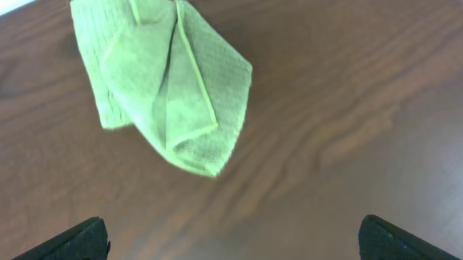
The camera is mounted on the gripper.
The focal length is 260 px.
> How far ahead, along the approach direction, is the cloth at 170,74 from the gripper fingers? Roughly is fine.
Roughly 0.21m
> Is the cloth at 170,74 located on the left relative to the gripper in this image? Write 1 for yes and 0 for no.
1
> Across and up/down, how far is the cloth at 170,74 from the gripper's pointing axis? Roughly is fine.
Left 0.06m / up 0.02m
